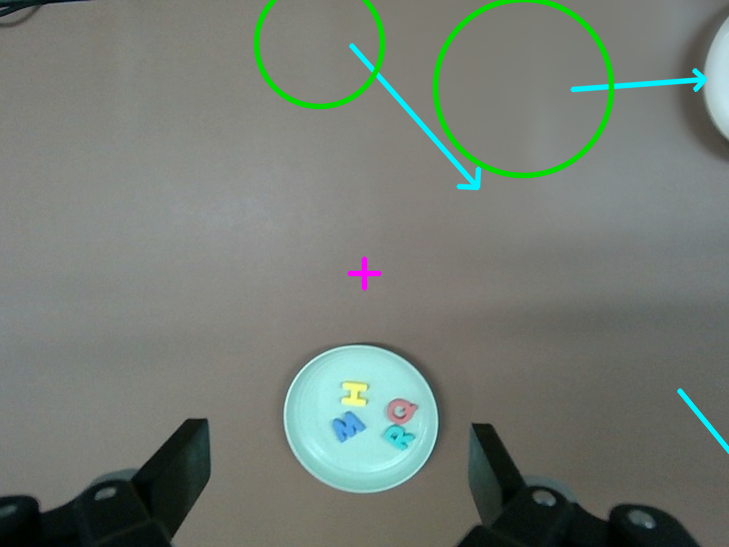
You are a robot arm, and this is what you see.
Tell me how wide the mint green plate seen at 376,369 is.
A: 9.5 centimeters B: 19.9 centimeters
B: 19.9 centimeters
